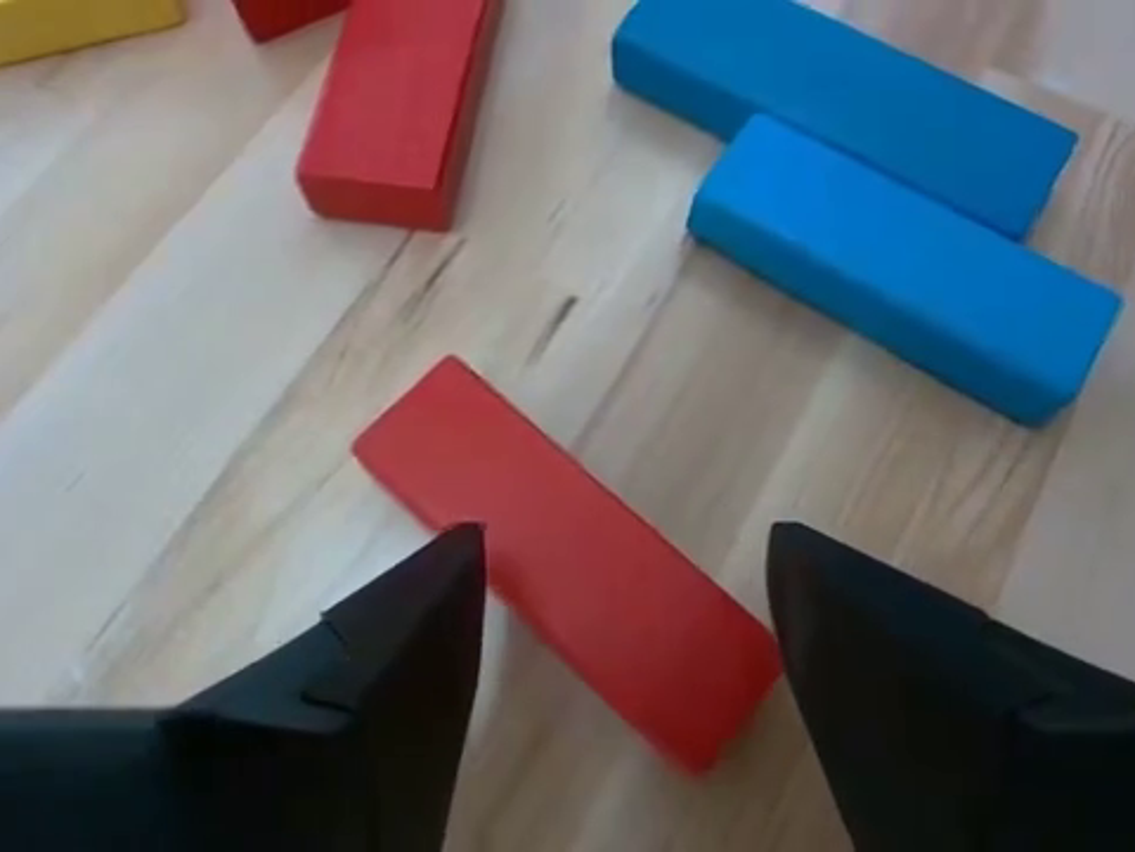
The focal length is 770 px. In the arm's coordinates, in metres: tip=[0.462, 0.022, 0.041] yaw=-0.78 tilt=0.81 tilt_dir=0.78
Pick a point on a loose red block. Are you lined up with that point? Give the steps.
Loose red block: pixel (559, 554)
Going straight down, the gripper lands at: (615, 593)
Error right in the picture ≈ -0.009 m
Error up in the picture ≈ 0.006 m
Picture right, in the arm's axes = (cos(yaw), sin(yaw)) = (cos(-0.78), sin(-0.78)) = (0.711, -0.703)
Picture up, in the arm's axes = (-sin(yaw), cos(yaw)) = (0.703, 0.711)
Move = error right × picture right + error up × picture up = -0.009 × (0.711, -0.703) + 0.006 × (0.703, 0.711) = (-0.002, 0.011) m
Goal = tip + move = (0.462, 0.022) + (-0.002, 0.011) = (0.460, 0.033) m
Distance to move = √((-0.002)² + 0.011²) = 0.011 m
Lined up (within 0.02 m)? 0.011 < 0.02, so yes
